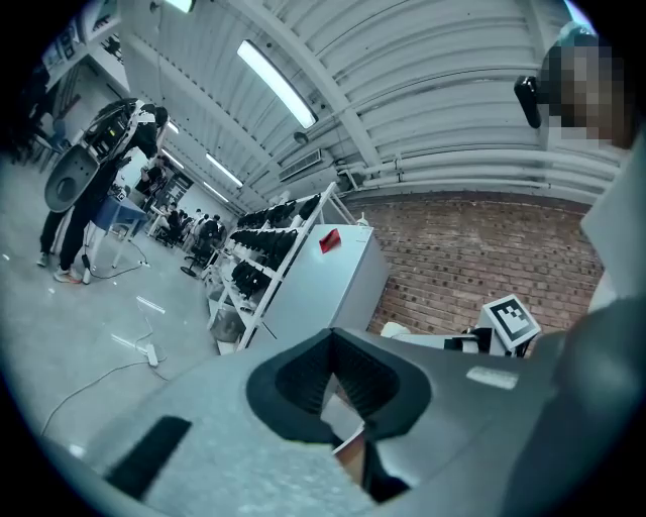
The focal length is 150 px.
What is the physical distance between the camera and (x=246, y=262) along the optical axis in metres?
1.599

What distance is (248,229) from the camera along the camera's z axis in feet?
7.481

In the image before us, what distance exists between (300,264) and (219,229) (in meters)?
4.946

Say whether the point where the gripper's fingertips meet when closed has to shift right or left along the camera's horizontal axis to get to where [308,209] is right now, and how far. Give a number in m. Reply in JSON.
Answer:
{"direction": "left", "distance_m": 0.186}

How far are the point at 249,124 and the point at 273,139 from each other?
1.739 feet

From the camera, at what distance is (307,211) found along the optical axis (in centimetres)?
126.7

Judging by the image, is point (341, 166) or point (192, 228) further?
point (192, 228)

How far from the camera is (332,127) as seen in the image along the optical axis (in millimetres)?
1643

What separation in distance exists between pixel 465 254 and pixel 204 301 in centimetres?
342.5

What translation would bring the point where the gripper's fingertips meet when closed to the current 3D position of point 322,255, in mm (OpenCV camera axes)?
(-51, -44, 870)

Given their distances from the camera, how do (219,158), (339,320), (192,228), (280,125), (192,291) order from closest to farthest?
(339,320) → (280,125) → (192,291) → (219,158) → (192,228)

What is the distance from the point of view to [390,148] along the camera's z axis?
5.280 feet

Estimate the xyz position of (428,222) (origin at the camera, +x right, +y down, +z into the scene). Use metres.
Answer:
(0.965, -0.311, 1.320)

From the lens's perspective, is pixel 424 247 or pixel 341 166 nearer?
pixel 424 247

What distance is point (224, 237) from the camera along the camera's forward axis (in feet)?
14.691

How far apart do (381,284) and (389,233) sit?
644mm

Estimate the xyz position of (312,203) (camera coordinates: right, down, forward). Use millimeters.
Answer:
(-146, -447, 1289)

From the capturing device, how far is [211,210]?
14.526 ft

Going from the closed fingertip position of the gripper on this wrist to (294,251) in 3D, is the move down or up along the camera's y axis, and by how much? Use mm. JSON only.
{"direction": "up", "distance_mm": 74}

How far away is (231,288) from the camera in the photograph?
1610 mm

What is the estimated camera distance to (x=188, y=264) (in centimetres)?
328.4

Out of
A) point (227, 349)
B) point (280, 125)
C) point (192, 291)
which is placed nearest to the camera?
point (227, 349)

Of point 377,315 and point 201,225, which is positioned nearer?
point 377,315

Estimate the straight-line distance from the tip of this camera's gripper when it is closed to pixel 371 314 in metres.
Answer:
1.136

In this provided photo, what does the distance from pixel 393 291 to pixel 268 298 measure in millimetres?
987

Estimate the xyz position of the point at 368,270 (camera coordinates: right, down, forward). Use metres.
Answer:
(0.247, 0.097, 0.929)

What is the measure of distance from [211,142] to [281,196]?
2936mm
